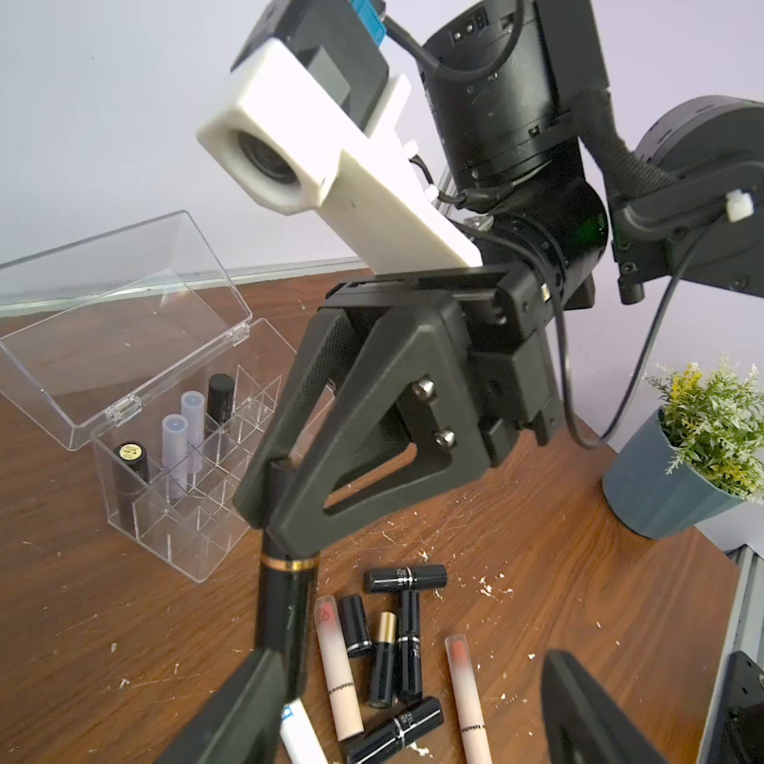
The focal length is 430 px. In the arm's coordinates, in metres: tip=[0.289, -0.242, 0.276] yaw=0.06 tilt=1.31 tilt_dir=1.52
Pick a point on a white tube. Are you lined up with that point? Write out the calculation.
White tube: pixel (459, 672)
Spot straight below the gripper: below the image
Gap right in the image ≈ 0.136 m
Gap up in the image ≈ 0.085 m
Image right, in the arm's axes = (cos(yaw), sin(yaw)) = (cos(0.06), sin(0.06)) = (0.998, 0.060)
Image up, in the arm's axes = (-sin(yaw), cos(yaw)) = (-0.060, 0.998)
Move = gap right · image right + gap up · image up = 0.136 · (0.998, 0.060) + 0.085 · (-0.060, 0.998) = (0.131, 0.093) m
Goal = tip + move = (0.289, -0.242) + (0.131, 0.093) = (0.420, -0.149) m
Distance to move = √(0.131² + 0.093²) = 0.161 m
Lined up (within 0.02 m)? 0.161 ≥ 0.02, so no
